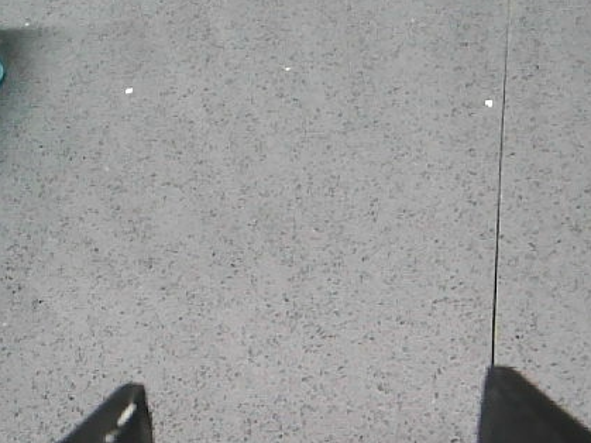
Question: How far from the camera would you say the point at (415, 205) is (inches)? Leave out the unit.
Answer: 16.7

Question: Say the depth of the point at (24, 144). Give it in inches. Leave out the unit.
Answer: 20.8

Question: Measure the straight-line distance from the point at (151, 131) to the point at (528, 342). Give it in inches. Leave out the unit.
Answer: 11.7

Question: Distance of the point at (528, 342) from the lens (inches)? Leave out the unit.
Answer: 14.3

